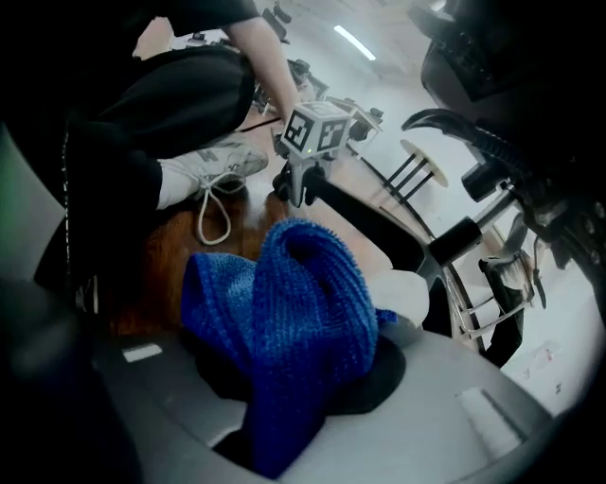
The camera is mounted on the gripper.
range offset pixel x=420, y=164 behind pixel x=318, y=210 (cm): 115.3
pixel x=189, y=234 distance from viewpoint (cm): 18.5
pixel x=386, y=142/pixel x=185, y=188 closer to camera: pixel x=185, y=188
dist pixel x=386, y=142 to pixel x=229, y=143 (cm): 314.8
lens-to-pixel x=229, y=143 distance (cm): 21.8
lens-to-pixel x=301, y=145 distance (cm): 18.3
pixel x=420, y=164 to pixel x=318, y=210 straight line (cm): 226.6
